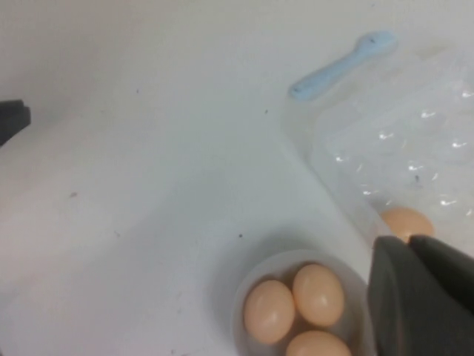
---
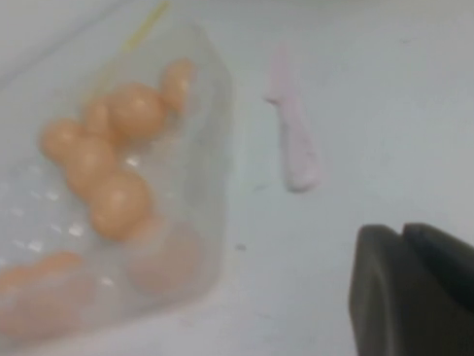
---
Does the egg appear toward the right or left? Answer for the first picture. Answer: right
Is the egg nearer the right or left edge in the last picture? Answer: left
